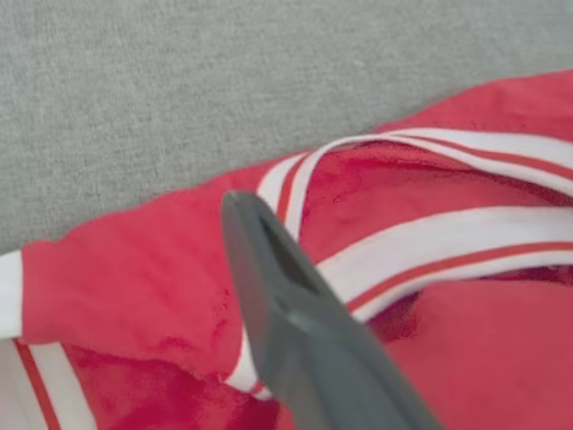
Query: How far does the camera sit from the spot at pixel (x=171, y=39) in centimetres? Use a full sentence.
Result: The image puts the spot at pixel (x=171, y=39) at a depth of 25.6 cm.
Query: Report the depth value at the spot at pixel (x=193, y=335). (in centimetres) Use a full sentence.
Result: The camera sees the spot at pixel (x=193, y=335) at a depth of 16.9 cm.
Query: Could you figure out which of the spot at pixel (x=475, y=138) and the spot at pixel (x=52, y=377) is farther away? Use a full sentence.
Result: As for the spot at pixel (x=475, y=138) and the spot at pixel (x=52, y=377), the farther away is the spot at pixel (x=475, y=138).
